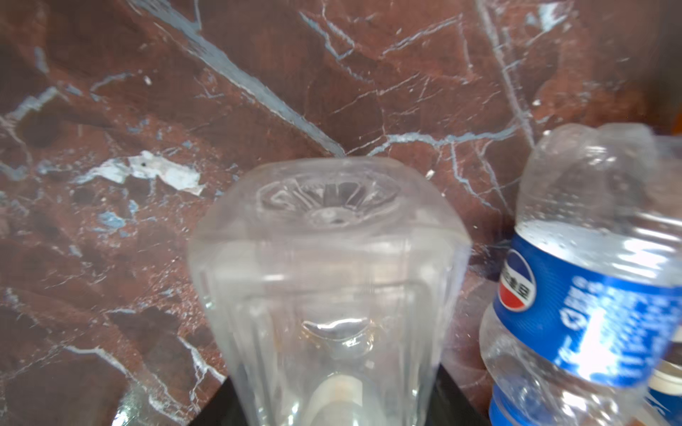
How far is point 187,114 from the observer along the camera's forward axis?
105 millimetres

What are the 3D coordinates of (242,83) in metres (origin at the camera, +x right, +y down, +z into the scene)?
(-0.042, -0.052, 0.103)

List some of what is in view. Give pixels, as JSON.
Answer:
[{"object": "clear green-capped bottle", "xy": [331, 276]}]

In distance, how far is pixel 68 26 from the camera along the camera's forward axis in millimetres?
93

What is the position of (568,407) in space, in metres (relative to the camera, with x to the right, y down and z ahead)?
(0.097, 0.078, 0.102)

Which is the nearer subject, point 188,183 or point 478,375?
point 188,183

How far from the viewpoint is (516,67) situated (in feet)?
0.358

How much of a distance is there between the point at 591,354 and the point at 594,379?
0.011m

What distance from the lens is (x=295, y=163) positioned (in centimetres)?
10.6

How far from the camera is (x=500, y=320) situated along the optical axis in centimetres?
12.0

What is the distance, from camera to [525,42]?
10.6 cm

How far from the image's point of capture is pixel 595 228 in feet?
0.276

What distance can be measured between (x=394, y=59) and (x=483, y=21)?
4.1cm

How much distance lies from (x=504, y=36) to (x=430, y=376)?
13.1 cm

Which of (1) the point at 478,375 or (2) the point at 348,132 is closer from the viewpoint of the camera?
(2) the point at 348,132

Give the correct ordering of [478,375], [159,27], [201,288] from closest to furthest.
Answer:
[159,27] < [201,288] < [478,375]

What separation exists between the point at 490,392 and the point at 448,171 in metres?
0.159

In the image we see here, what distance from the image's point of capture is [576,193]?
88 millimetres
